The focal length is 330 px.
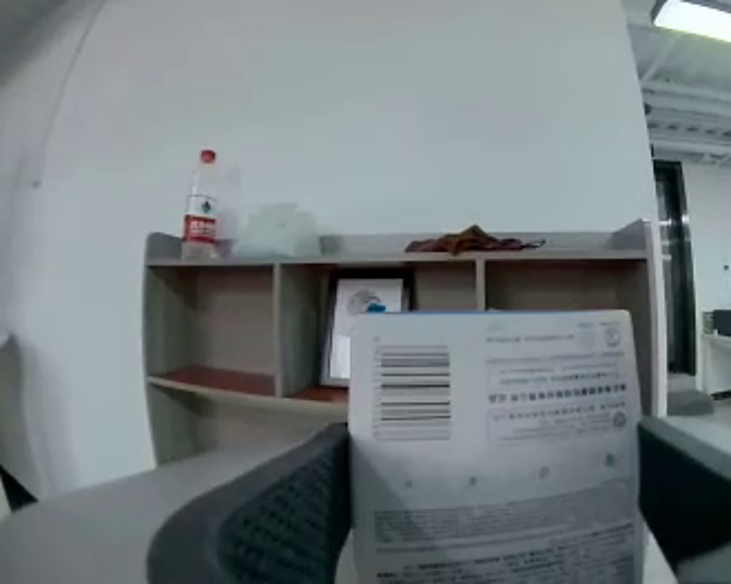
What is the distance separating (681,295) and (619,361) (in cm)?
376.7

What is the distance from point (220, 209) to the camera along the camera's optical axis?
77.1 centimetres

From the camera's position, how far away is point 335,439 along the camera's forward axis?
0.098 m

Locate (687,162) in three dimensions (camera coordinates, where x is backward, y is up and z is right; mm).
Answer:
(-2235, 1368, 3251)

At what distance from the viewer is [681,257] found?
7.676 feet

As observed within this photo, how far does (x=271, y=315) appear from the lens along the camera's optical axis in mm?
702

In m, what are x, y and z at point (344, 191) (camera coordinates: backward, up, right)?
(-0.667, 0.197, -0.047)

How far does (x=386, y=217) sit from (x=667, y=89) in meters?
2.691

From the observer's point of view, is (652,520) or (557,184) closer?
(652,520)

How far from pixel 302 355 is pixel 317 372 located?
4.8cm

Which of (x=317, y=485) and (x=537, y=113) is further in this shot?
(x=537, y=113)

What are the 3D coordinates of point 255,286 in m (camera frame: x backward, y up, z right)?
(-0.717, 0.010, -0.224)

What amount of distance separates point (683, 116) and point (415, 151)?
320.7 cm

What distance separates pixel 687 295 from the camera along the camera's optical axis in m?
2.282

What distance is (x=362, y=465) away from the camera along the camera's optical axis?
95mm

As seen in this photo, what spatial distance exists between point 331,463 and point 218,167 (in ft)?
2.709

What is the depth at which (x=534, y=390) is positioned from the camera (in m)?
0.086

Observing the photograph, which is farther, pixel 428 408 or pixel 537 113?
pixel 537 113

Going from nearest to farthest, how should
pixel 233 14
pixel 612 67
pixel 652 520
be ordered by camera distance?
pixel 652 520
pixel 612 67
pixel 233 14

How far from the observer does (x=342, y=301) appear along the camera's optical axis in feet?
2.083

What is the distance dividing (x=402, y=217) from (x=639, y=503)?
59.0cm

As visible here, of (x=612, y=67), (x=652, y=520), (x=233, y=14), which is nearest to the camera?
(x=652, y=520)

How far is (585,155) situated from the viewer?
0.508 m
